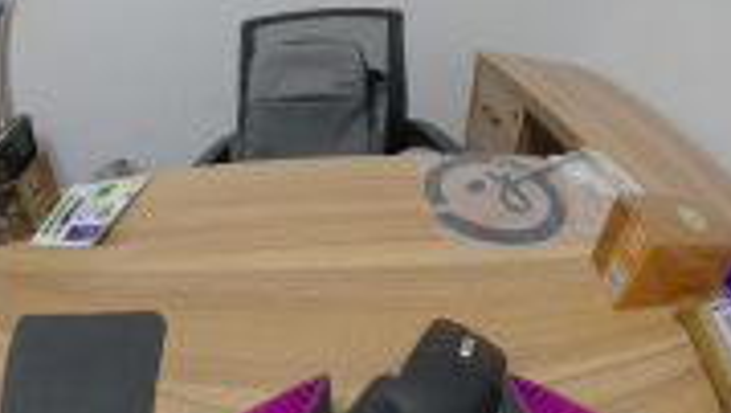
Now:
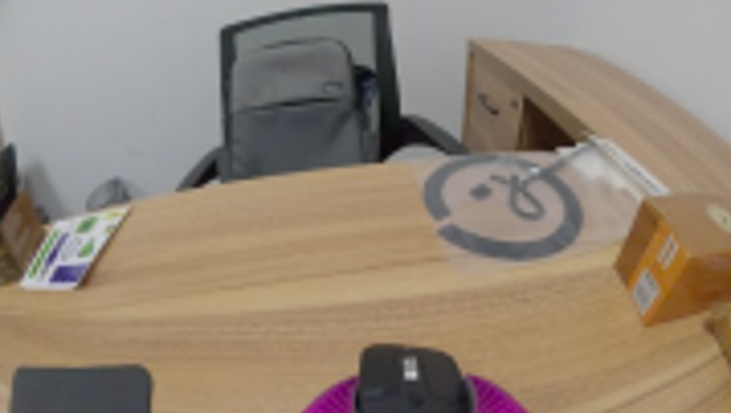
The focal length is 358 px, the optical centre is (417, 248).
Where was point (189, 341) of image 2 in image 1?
[205, 292]
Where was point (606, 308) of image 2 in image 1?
[580, 290]
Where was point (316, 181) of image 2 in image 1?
[328, 167]
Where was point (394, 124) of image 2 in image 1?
[400, 127]
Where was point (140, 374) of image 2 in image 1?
[155, 318]
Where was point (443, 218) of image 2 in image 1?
[440, 205]
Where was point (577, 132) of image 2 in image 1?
[570, 143]
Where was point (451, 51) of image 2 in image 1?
[459, 61]
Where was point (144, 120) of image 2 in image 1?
[156, 104]
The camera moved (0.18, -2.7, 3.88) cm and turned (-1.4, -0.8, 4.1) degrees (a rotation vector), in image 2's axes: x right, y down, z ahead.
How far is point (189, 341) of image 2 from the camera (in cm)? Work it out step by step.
Match in image 1: (205, 292)
Lens distortion: too large to triangulate
Estimated depth ~ 21.9 cm
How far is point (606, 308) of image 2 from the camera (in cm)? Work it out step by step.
Match in image 1: (580, 290)
Lens distortion: too large to triangulate
Estimated depth ~ 24.7 cm
